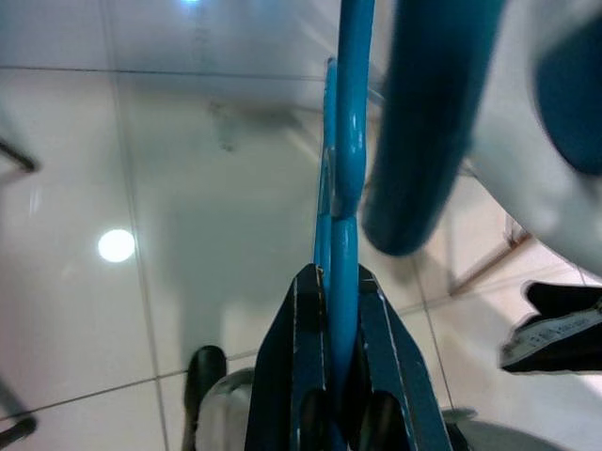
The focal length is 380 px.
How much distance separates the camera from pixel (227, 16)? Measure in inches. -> 35.4
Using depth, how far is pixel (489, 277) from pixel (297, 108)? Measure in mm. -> 611
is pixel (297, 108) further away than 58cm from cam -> Yep.
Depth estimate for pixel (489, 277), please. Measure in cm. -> 92.1
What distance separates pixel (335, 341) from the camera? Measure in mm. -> 74
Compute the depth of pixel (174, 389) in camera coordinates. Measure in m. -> 0.659
